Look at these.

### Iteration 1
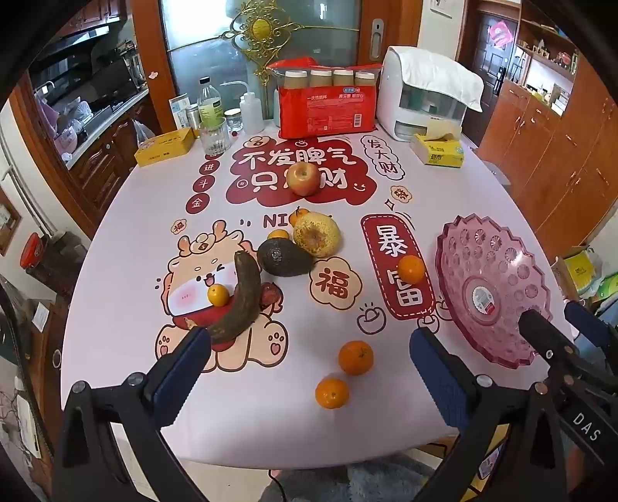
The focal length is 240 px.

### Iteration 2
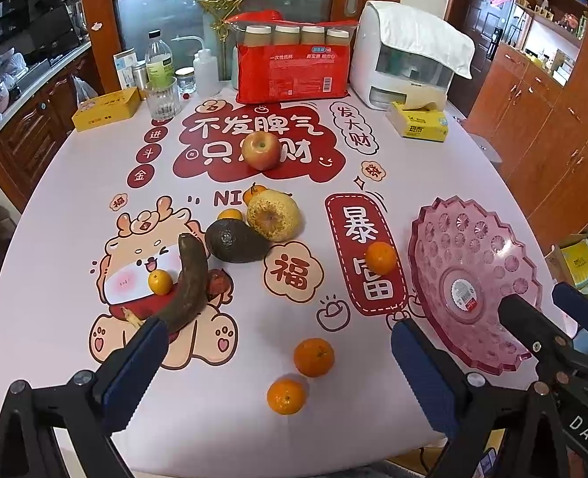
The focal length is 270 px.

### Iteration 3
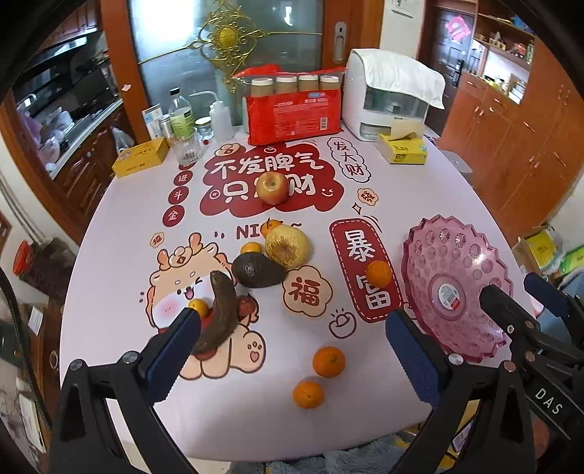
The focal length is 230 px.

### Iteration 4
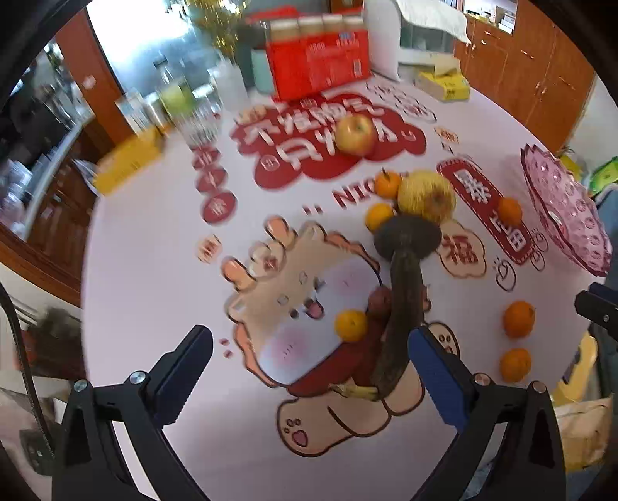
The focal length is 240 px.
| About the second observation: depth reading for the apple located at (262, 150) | 42.5 centimeters |
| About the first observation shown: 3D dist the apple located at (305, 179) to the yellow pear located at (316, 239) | 15.2 centimeters |
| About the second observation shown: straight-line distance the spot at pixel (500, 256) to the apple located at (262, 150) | 44.6 centimeters |
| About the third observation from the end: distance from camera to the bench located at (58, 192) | 39.8 centimeters |
